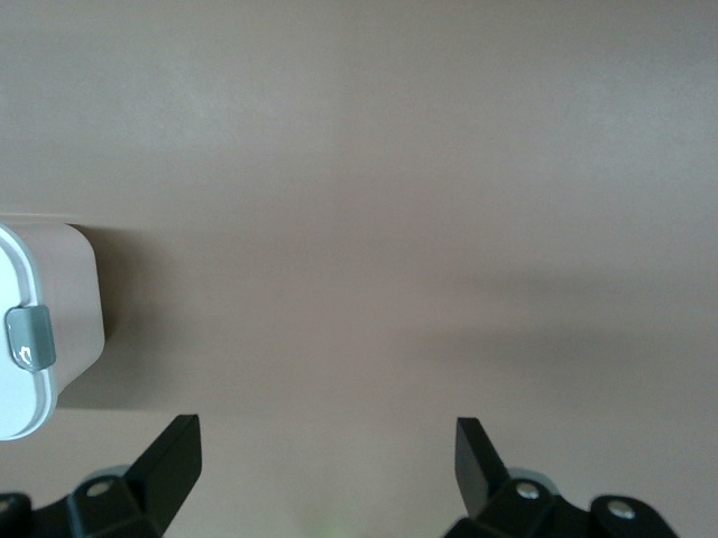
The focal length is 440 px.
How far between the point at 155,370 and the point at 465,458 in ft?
1.828

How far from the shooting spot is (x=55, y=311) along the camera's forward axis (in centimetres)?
45.4

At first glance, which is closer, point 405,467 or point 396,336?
point 396,336

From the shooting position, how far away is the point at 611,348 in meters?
0.563

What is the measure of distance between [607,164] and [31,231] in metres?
0.654

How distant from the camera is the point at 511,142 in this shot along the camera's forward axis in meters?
0.512

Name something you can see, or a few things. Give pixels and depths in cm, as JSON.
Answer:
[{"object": "grey clip", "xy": [31, 337], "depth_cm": 41.7}]

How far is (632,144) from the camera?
507mm

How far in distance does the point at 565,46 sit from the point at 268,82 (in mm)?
342

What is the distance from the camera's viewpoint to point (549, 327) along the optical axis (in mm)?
560

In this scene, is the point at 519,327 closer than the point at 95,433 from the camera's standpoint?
Yes

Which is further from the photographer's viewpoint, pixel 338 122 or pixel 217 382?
pixel 217 382

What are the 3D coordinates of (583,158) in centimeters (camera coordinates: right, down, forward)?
(26.4, -13.4, 51.3)

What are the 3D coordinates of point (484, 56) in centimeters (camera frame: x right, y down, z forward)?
(13.9, -24.5, 49.2)

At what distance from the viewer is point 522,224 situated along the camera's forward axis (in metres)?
0.532

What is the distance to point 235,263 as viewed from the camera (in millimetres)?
554

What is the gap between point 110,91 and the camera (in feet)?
1.679

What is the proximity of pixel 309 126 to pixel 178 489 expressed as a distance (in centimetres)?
44.8
